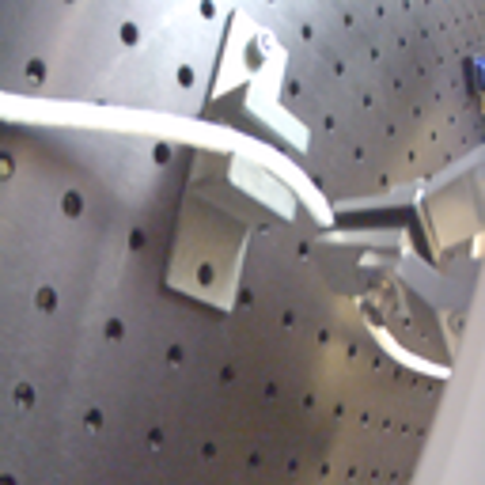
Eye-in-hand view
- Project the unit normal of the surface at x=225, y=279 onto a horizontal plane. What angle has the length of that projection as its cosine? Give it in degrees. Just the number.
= 88
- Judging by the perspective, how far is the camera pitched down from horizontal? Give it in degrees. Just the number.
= 55
